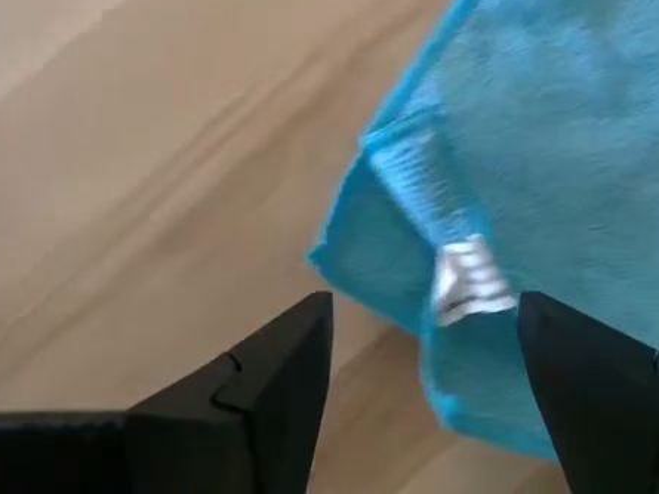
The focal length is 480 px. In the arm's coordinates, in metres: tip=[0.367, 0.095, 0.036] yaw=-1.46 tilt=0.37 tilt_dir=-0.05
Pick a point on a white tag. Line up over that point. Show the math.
White tag: at (468, 281)
Going straight down, the gripper lands at: (416, 295)
Error right in the image: about 0.012 m
Error up in the image: about 0.007 m
Image right, in the arm's axes = (cos(yaw), sin(yaw)) = (cos(-1.46), sin(-1.46)) = (0.111, -0.994)
Image up, in the arm's axes = (-sin(yaw), cos(yaw)) = (0.994, 0.111)
Move = error right * image right + error up * image up = 0.012 * (0.111, -0.994) + 0.007 * (0.994, 0.111) = (0.008, -0.011) m
Goal = tip + move = (0.367, 0.095) + (0.008, -0.011) = (0.375, 0.084) m
Length of the move = sqrt(0.008^2 + (-0.011)^2) = 0.014 m
Lined up before moving (within 0.02 m)? 0.014 < 0.02, so yes
